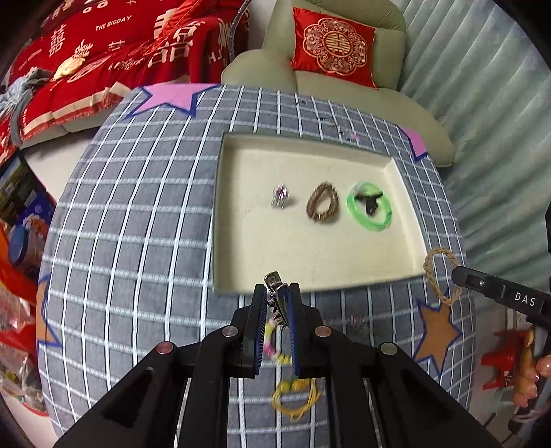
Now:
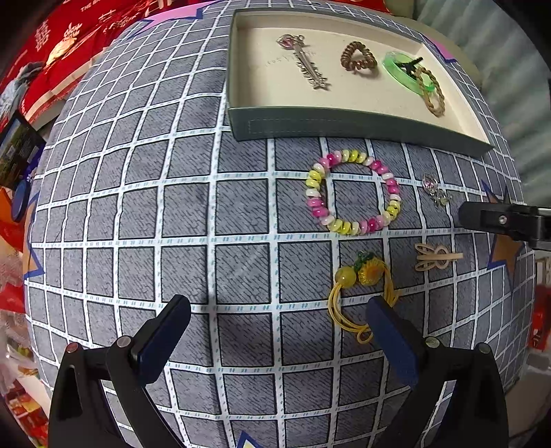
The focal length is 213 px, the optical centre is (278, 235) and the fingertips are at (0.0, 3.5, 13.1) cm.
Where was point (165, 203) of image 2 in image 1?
[170, 334]
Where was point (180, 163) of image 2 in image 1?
[179, 307]
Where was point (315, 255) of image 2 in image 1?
[265, 375]
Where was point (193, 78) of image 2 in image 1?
[184, 218]
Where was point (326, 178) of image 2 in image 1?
[276, 328]
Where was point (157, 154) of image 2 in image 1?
[160, 294]
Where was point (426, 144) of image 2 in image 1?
[363, 286]
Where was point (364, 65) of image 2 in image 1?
[326, 215]
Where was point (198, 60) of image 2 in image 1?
[188, 192]
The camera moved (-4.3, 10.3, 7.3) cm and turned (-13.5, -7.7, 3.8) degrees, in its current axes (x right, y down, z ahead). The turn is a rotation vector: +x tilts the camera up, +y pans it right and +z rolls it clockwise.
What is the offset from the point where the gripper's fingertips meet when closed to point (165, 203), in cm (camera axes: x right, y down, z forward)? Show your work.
Same point in image 1: (170, 334)
Lens distortion: too large to triangulate
Estimated depth ≈ 14.0 cm
Right of the camera ≈ -8.3 cm
Down from the camera ≈ -2.4 cm
From the fingertips = (right, down, depth) - fingertips = (-8.3, -2.4, 14.0) - (0.0, 3.5, 13.1) = (-8.3, -5.9, 0.9) cm
Between the fingers? no
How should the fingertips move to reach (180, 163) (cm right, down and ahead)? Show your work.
Same point in image 1: (179, 307)
Lens distortion: too large to triangulate
Estimated depth ≈ 14.6 cm
Right of the camera ≈ -7.6 cm
Down from the camera ≈ -5.6 cm
From the fingertips = (right, down, depth) - fingertips = (-7.6, -5.6, 14.6) - (0.0, 3.5, 13.1) = (-7.6, -9.1, 1.5) cm
Between the fingers? no
